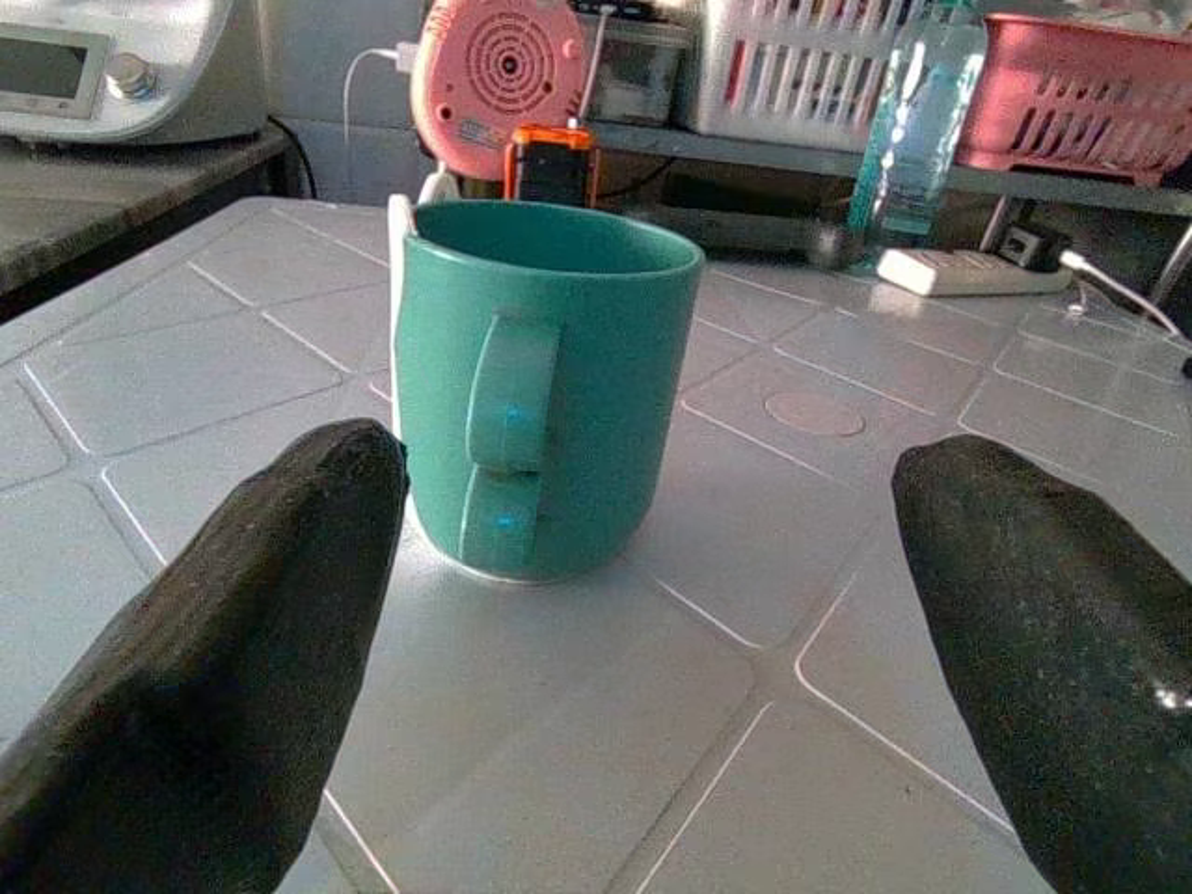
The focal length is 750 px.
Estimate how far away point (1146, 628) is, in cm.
6.0
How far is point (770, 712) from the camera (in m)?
0.185
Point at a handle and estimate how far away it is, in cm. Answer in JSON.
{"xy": [514, 371], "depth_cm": 16.1}
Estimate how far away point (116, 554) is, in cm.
20.7
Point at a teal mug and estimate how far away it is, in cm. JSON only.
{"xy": [544, 315], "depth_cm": 16.6}
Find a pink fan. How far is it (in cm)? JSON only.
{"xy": [498, 66], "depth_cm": 57.5}
